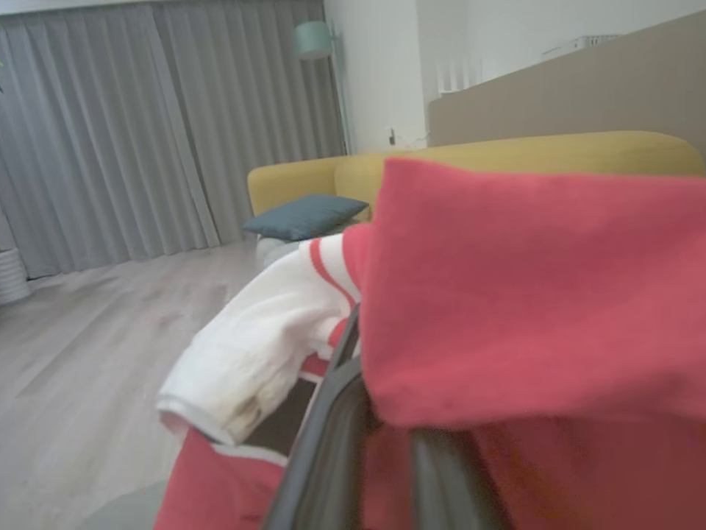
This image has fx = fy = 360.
Q1. I need the actual distance from point (47,352) to point (429,115), not the on-screen one. Tell me briefly.
A1. Point (47,352) and point (429,115) are 2.15 m apart.

Q2. Need depth of point (47,352) from the camera. Tell me briefly.
A2. The depth of point (47,352) is 1.72 m.

Q3. Which has the larger depth value, point (0,69) or point (53,308)? Tell me briefly.
A3. Of point (0,69) and point (53,308), the camera is farther from point (0,69).

